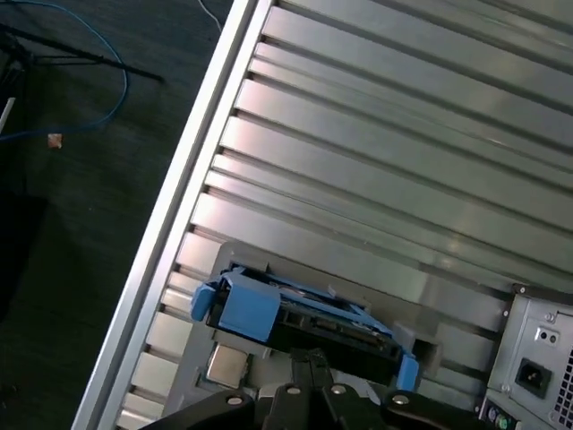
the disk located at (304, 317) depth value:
18.1 centimeters
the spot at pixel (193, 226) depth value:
33.9 centimeters
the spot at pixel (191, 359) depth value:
32.0 centimeters
